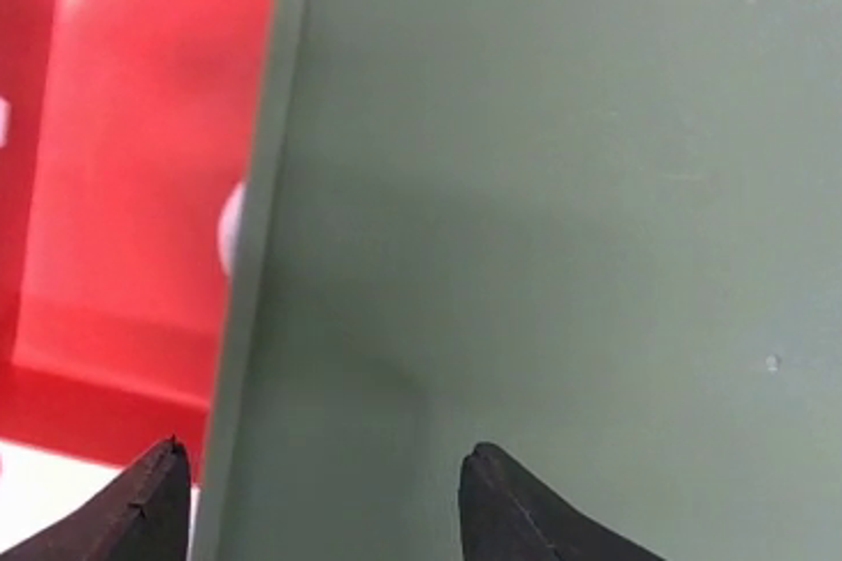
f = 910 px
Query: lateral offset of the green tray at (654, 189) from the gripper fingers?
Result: 2.3 inches to the right.
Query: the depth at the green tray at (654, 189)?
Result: 6.4 inches.
